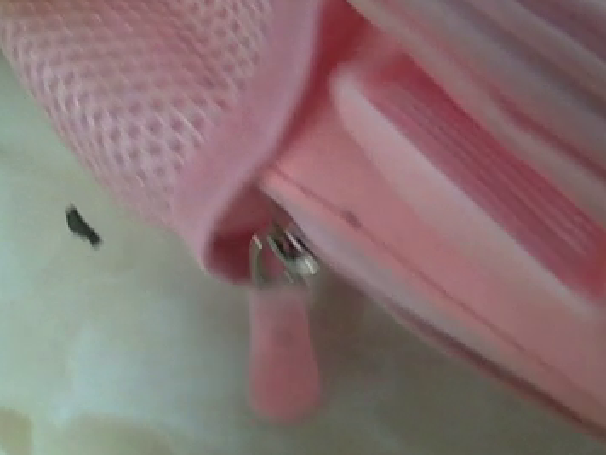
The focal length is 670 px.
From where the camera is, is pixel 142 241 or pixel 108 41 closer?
pixel 108 41

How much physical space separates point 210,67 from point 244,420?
66mm

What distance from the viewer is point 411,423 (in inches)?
4.99

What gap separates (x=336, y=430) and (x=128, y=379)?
42 millimetres

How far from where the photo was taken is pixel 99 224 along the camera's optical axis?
0.137 m

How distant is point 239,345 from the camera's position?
0.131 m

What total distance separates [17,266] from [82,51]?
0.053 m

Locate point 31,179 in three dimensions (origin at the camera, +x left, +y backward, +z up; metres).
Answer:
(0.057, -0.140, 0.010)

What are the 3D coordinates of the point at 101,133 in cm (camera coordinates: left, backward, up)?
(3.1, -10.3, 1.4)

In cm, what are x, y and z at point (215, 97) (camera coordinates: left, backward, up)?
(1.3, -10.1, 1.9)

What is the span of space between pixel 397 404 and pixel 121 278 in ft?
0.197

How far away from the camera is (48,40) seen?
10.6 cm

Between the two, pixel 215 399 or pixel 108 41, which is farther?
pixel 215 399

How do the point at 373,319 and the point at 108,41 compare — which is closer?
the point at 108,41

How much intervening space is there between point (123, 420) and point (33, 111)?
0.225 ft

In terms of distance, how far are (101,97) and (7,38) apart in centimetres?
2.2

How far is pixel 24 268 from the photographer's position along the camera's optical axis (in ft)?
0.443

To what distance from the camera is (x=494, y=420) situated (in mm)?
127

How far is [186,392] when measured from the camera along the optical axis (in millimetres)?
129

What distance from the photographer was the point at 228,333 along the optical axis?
0.131 meters

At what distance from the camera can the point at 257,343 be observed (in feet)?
0.419
